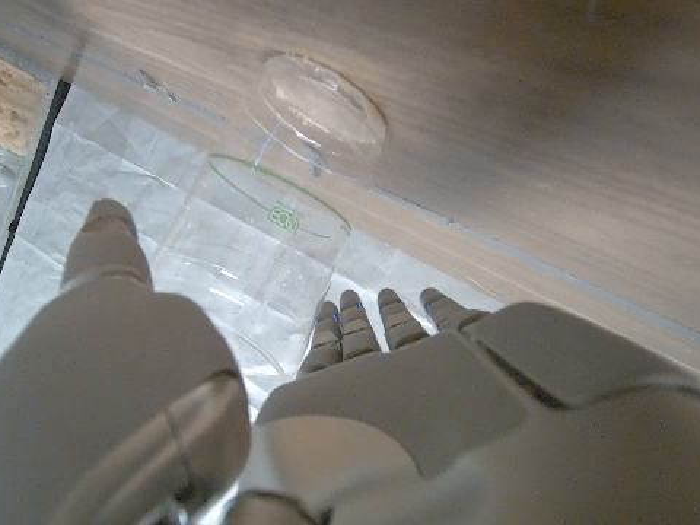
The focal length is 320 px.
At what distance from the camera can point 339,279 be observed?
20.45 inches

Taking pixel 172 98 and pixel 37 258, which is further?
pixel 37 258

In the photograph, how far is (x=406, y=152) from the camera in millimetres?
162

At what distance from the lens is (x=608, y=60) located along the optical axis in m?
0.075

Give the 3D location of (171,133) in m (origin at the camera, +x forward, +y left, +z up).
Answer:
(0.566, 0.334, 0.221)

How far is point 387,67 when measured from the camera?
108 millimetres

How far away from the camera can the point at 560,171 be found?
0.120m

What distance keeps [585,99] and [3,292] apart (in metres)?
1.011

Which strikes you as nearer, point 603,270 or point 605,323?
point 603,270

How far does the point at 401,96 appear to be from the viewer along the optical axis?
0.120 metres

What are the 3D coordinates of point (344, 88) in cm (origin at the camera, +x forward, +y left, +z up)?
(13.1, 0.3, 6.3)

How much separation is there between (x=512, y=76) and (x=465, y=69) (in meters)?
0.012

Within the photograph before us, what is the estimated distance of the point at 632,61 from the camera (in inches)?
2.88

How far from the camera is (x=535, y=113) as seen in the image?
0.098 metres

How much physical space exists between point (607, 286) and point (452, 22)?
186mm

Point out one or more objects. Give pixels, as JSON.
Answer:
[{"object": "cup", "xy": [277, 219]}]

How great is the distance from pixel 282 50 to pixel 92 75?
45.4cm
